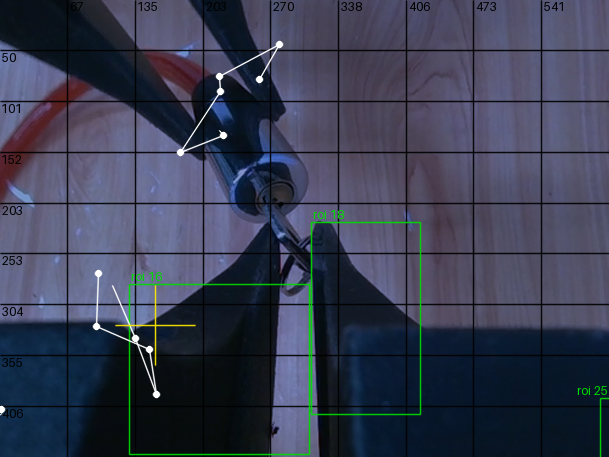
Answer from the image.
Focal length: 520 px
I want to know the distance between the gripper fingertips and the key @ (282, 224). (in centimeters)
about 1.1 centimetres
